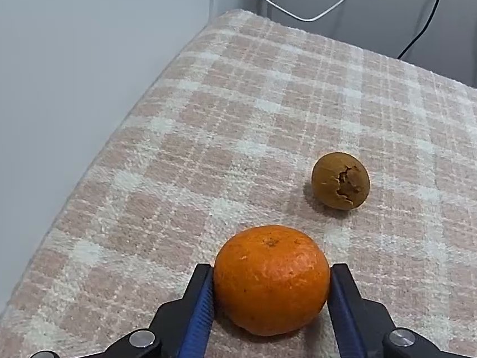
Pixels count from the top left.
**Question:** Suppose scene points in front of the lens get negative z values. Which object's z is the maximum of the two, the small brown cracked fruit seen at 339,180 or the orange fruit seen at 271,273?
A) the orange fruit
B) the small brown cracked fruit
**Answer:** A

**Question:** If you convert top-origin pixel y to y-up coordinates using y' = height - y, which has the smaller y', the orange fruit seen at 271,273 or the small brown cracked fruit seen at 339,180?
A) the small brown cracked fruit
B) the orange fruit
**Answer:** B

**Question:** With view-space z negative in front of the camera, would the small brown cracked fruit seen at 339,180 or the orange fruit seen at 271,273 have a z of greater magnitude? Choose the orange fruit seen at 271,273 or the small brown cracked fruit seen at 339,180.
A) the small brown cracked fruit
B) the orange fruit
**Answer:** A

